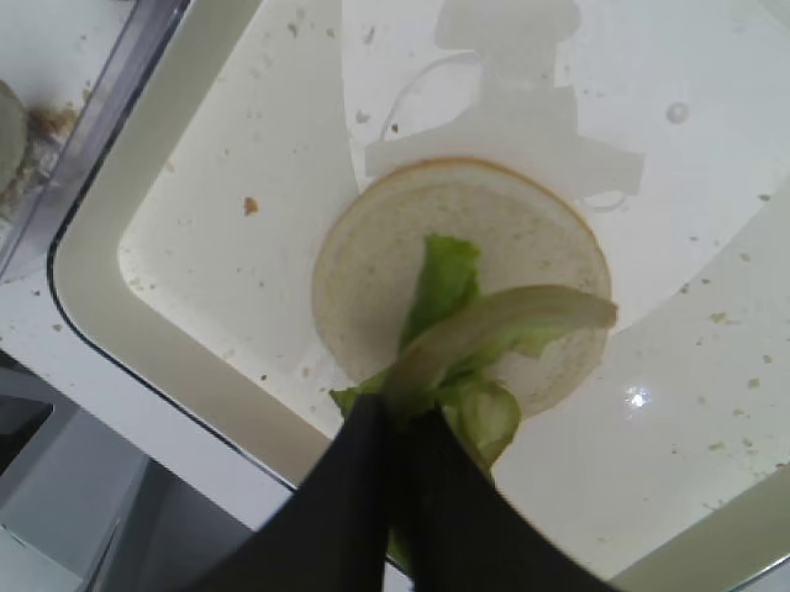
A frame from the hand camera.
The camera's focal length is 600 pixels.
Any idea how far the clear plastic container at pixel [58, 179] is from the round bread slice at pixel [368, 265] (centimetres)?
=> Around 11.2 centimeters
